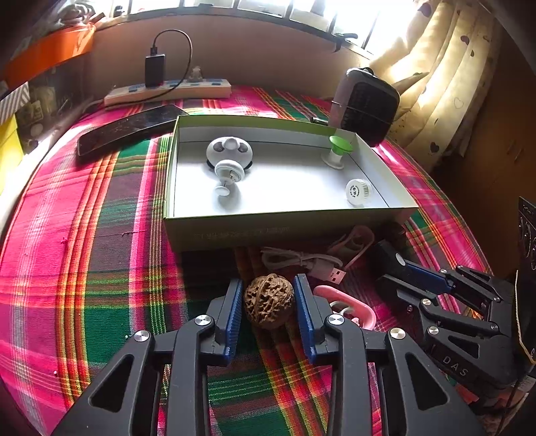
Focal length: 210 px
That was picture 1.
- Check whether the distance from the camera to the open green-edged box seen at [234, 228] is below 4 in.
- no
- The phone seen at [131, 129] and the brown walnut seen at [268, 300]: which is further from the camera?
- It's the phone.
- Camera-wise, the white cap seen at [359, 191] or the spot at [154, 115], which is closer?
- That would be the white cap seen at [359, 191].
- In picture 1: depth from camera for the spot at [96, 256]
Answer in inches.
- That's 4.4 in.
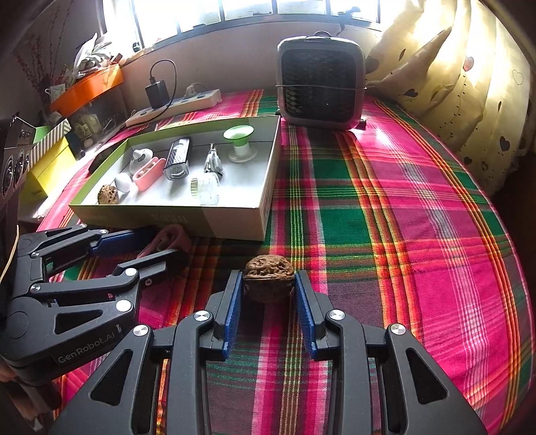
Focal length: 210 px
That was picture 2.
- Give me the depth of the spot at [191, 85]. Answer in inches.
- Maybe 15.2 in.
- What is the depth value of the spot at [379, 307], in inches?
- The depth is 4.2 in.
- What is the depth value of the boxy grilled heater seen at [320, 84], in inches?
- 7.9 in or so.
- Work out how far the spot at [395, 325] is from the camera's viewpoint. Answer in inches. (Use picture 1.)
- 5.2 in, roughly.
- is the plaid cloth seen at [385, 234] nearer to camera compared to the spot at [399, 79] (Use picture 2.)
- yes
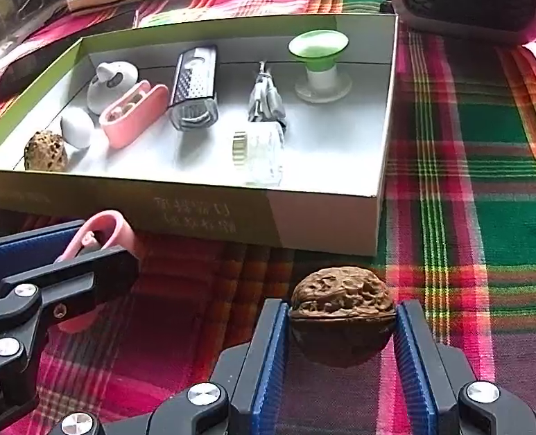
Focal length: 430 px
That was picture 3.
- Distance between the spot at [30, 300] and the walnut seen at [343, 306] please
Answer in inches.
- ~3.5 in
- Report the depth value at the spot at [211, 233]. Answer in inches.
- I'd estimate 6.8 in.
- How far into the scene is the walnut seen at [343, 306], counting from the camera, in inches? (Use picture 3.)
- It's 4.2 in away.
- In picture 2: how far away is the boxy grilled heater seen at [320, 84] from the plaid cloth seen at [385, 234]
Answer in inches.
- It comes to 7.4 in.
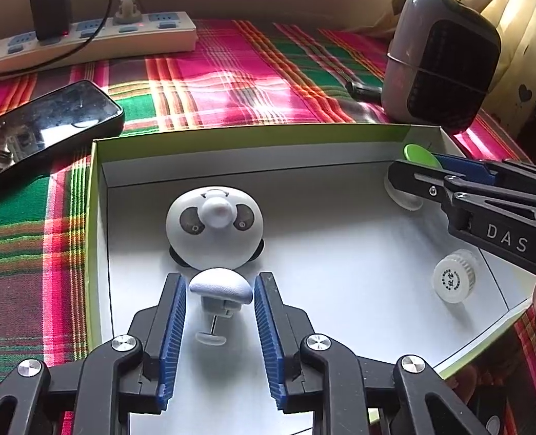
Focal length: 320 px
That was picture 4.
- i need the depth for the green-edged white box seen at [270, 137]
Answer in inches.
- 6.7 in from the camera.
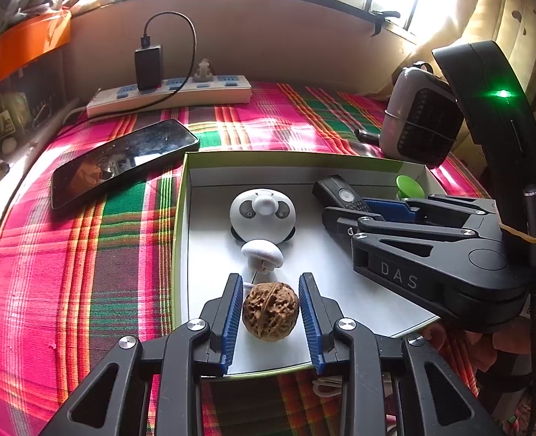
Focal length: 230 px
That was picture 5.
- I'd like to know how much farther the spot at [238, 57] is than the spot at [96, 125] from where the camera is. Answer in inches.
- I'd say 5.6 in.
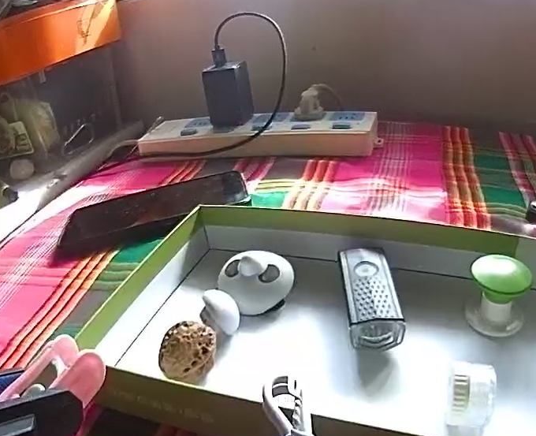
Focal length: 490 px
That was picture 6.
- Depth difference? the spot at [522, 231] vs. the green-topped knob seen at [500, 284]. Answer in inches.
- 3.8 in farther.
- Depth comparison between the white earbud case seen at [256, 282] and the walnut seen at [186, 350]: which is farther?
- The white earbud case is more distant.
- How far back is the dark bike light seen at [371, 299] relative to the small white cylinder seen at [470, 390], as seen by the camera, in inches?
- By about 2.4 in.
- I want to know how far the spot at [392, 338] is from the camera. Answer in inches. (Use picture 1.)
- It's about 2.4 in away.
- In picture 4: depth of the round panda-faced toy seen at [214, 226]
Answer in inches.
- Looks like 5.4 in.
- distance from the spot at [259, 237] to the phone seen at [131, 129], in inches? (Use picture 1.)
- That's roughly 8.5 in.
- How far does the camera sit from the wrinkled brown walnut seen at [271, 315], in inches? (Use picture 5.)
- The depth is 4.0 in.
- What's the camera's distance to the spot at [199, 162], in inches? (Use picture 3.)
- The depth is 8.5 in.
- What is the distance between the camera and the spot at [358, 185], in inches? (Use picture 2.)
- It's 7.0 in away.
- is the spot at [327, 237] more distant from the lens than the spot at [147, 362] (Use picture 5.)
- yes
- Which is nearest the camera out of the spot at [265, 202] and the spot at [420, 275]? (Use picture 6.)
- The spot at [420, 275] sits closer.
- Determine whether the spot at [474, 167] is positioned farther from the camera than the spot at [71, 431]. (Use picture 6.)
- yes
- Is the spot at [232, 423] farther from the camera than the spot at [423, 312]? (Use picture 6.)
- no
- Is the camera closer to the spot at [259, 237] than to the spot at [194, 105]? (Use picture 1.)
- yes
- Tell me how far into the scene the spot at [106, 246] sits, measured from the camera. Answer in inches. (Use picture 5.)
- That's 5.4 in.
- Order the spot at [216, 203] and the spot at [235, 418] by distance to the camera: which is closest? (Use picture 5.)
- The spot at [235, 418] is closest.
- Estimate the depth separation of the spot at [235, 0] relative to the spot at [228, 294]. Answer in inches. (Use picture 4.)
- by 11.0 in
